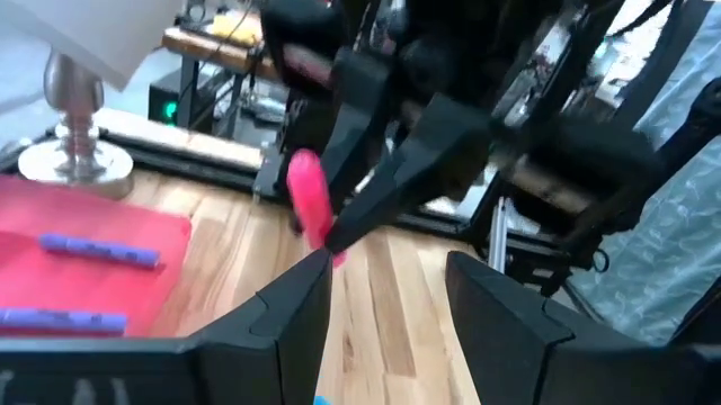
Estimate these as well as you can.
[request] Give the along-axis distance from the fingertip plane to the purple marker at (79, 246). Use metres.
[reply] 0.264
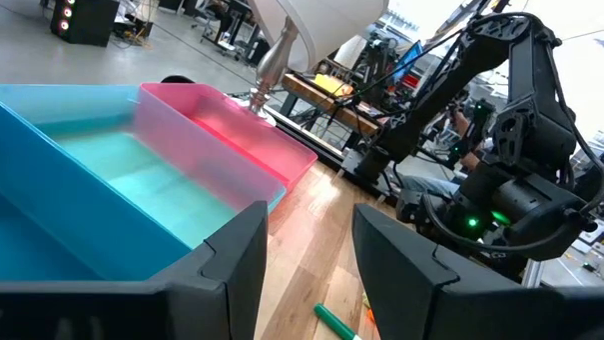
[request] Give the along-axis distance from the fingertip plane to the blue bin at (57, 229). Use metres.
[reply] 0.128
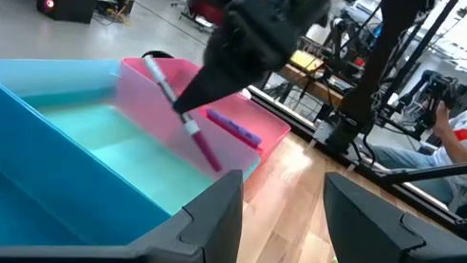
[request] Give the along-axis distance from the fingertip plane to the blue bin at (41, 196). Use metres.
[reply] 0.129
